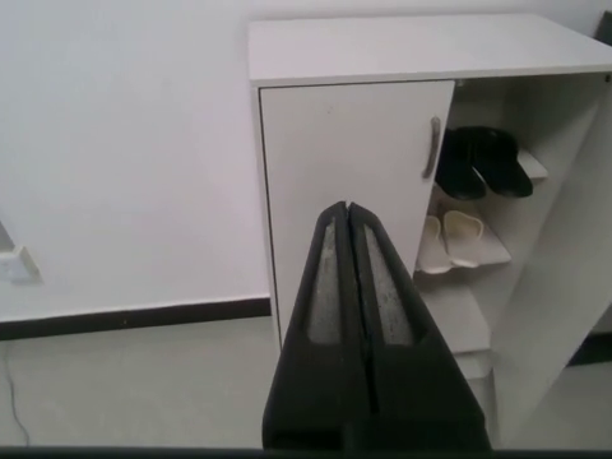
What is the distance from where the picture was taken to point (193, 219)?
90.5 centimetres

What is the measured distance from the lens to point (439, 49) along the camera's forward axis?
0.543 metres

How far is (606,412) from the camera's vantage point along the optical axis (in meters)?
0.948

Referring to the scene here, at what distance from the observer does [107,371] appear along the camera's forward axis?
1014 mm

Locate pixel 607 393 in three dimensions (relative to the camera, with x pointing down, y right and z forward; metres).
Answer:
(0.394, 0.724, 0.978)

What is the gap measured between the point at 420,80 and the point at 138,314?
88.8 centimetres

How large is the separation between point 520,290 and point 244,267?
606 millimetres

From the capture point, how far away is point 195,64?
0.706m

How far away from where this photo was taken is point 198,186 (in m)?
0.854

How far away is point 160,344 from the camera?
105.9 centimetres

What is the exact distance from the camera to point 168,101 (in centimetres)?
73.9

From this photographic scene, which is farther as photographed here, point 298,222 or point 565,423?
point 565,423

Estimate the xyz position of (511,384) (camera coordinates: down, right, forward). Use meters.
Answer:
(0.332, 0.441, 0.879)

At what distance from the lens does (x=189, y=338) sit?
1073 mm

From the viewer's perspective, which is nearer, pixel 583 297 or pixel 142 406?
pixel 583 297

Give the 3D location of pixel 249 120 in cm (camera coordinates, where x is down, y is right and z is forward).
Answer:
(-20.2, -10.4, 77.9)

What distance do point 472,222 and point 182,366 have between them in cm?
75.1

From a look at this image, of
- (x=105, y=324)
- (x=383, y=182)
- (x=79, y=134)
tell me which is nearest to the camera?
(x=383, y=182)

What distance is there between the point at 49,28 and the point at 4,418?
0.838m

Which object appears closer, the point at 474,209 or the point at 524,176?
the point at 524,176

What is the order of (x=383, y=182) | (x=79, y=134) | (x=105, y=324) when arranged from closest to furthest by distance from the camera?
(x=383, y=182), (x=79, y=134), (x=105, y=324)

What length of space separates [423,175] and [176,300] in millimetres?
734

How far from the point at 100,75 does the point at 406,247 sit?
1.882 ft
